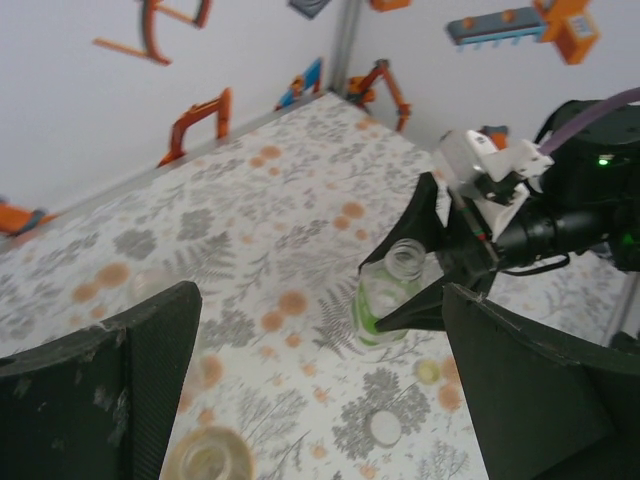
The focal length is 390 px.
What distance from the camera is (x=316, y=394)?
0.479 m

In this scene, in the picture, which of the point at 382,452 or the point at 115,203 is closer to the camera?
the point at 382,452

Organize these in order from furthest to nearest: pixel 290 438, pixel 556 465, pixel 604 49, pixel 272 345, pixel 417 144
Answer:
pixel 417 144, pixel 604 49, pixel 272 345, pixel 290 438, pixel 556 465

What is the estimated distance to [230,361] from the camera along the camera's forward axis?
489 millimetres

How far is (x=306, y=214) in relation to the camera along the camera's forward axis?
664 millimetres

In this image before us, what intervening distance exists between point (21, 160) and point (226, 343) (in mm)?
375

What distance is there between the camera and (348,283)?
0.588 m

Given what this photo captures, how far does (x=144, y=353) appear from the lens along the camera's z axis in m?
0.103

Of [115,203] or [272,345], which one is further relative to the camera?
[115,203]

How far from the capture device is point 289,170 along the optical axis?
72.9cm

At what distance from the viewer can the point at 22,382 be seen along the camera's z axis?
6.3 centimetres

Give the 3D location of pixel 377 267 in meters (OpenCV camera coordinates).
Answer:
(0.056, 0.024, 0.357)

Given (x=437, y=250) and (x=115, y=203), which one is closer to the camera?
(x=437, y=250)

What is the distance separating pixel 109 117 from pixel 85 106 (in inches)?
1.60

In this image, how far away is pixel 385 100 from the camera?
3.008 ft

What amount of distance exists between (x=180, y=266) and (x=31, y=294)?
0.617ft

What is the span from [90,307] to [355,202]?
440mm

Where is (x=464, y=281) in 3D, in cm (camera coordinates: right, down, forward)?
(11.0, 3.0, 28.9)

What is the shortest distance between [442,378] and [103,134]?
60.8cm

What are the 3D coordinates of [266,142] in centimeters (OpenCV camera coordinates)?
(-9.8, -19.4, 77.2)

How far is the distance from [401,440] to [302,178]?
1.491 feet

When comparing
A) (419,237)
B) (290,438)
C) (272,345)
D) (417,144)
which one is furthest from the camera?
(417,144)

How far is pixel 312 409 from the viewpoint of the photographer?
1.531ft
